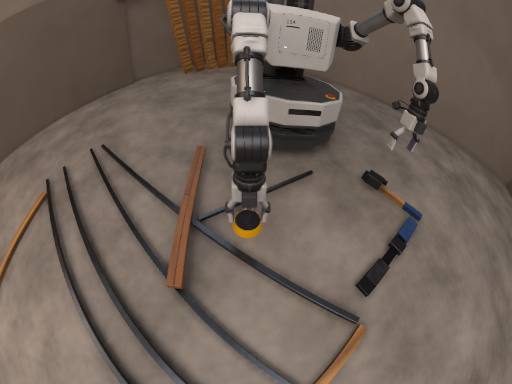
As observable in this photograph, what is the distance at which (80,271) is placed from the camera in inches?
16.95

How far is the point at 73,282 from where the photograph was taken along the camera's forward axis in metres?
0.400

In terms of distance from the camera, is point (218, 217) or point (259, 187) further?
point (218, 217)

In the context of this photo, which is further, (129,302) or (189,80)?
(189,80)

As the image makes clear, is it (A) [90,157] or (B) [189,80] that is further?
(B) [189,80]

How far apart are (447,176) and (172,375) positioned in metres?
1.667

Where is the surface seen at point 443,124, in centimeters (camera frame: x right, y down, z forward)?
(195.7, -70.5, 140.4)

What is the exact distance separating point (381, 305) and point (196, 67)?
2.501 meters

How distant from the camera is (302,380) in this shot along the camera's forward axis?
1.030 ft

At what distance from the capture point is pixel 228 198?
68.7cm

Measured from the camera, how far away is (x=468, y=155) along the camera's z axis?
1.295 meters

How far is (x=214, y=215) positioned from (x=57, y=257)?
60.5 cm

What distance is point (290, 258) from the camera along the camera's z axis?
0.546m

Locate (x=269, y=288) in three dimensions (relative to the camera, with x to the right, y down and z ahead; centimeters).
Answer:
(3.5, 24.7, 48.2)

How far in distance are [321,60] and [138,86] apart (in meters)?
1.817

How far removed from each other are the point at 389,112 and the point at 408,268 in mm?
1663

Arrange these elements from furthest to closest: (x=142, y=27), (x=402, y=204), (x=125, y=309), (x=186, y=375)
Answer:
(x=142, y=27) > (x=402, y=204) > (x=125, y=309) > (x=186, y=375)

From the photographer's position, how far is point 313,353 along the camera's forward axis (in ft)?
1.187

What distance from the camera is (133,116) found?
3.698 feet

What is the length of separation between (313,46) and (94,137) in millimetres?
1287

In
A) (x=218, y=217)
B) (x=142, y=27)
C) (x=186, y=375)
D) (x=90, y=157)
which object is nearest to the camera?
(x=186, y=375)

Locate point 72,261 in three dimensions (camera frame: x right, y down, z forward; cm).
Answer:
(-59.7, 22.6, 44.5)

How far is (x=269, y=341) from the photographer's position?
385mm
